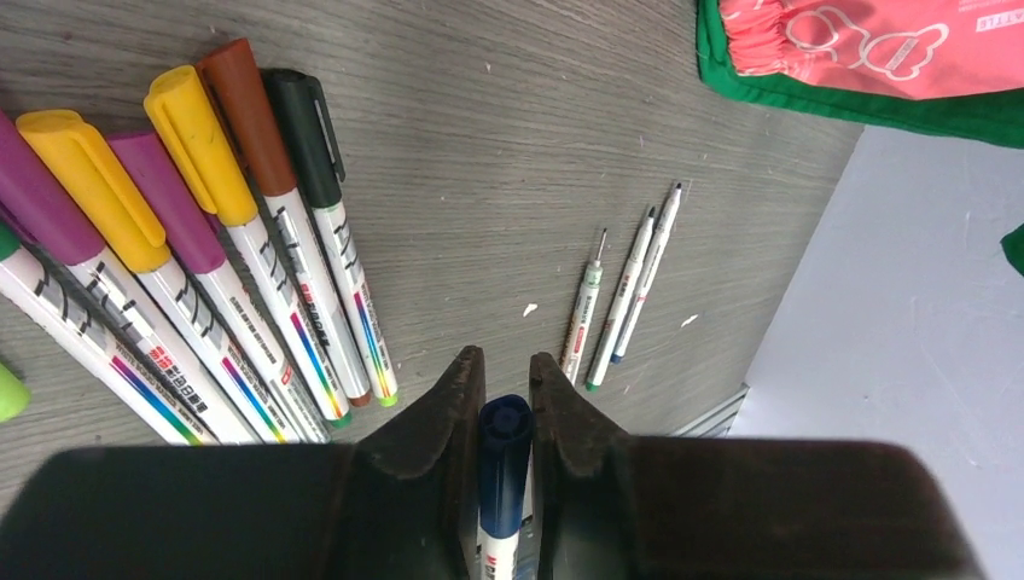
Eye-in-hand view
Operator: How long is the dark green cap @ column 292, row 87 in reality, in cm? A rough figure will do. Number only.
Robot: 4
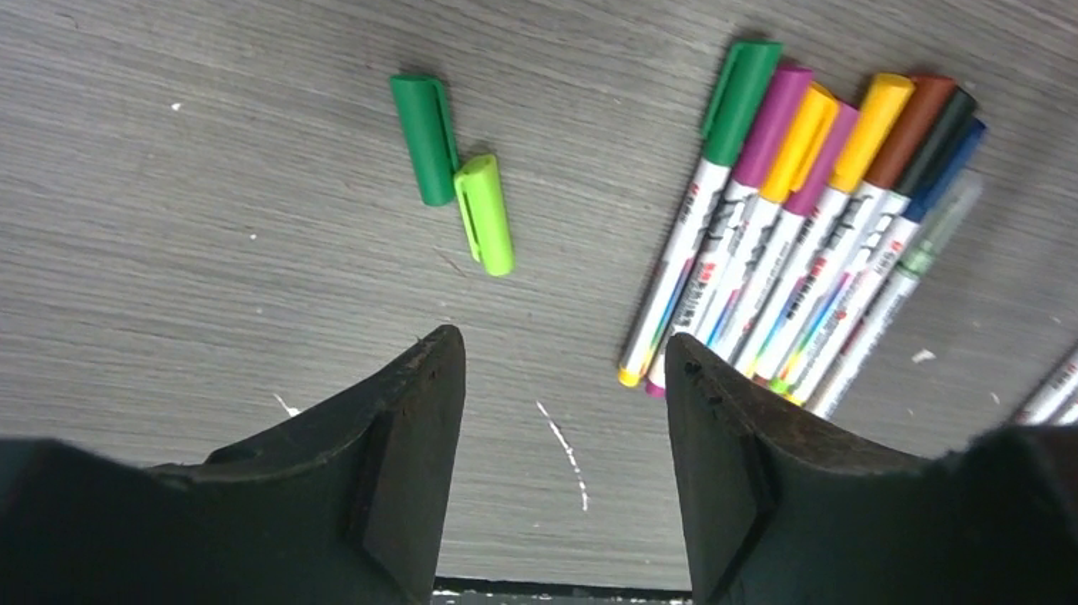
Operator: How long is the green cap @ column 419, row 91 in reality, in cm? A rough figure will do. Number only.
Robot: 4
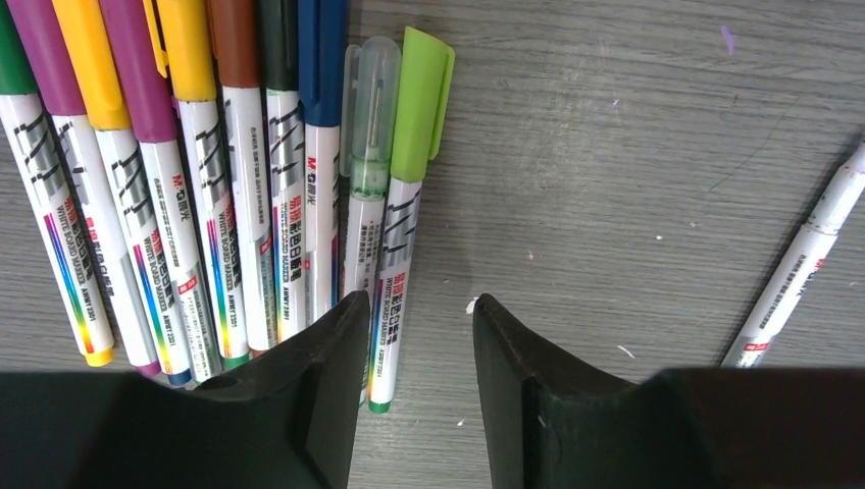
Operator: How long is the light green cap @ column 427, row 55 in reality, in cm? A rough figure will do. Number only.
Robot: 4
